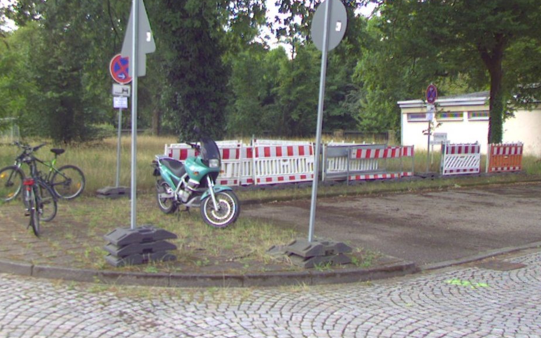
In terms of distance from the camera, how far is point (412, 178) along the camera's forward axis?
1829 cm

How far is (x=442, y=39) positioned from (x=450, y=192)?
7.55 metres

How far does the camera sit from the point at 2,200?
10687mm

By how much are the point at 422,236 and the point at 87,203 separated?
6.17 meters

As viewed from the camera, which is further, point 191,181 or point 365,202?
point 365,202

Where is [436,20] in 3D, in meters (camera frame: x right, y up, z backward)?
(5.26, 4.60, -19.03)

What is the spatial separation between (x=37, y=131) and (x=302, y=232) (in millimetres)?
24039

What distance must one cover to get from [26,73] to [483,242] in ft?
83.2

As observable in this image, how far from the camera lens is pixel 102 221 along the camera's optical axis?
29.7 feet

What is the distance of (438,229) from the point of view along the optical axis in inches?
394

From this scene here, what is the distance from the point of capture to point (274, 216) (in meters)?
11.0

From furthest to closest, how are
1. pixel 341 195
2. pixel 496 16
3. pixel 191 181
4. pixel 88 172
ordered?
pixel 496 16
pixel 341 195
pixel 88 172
pixel 191 181

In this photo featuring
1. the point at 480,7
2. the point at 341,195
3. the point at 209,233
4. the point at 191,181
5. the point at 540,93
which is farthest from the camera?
the point at 540,93

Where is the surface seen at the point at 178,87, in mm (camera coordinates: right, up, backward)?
(-2629, 2225, -16217)

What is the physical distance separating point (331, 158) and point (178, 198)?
740 cm

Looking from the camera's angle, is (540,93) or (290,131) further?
(290,131)

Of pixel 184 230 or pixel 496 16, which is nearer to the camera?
pixel 184 230

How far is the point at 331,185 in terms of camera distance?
15.8 metres

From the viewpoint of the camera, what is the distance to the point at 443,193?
1568 cm

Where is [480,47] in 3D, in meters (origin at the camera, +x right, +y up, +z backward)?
(7.91, 4.45, -22.76)

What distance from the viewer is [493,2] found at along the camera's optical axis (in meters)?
19.4

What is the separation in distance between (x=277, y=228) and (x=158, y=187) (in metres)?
2.36

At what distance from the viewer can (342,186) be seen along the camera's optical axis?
51.9ft
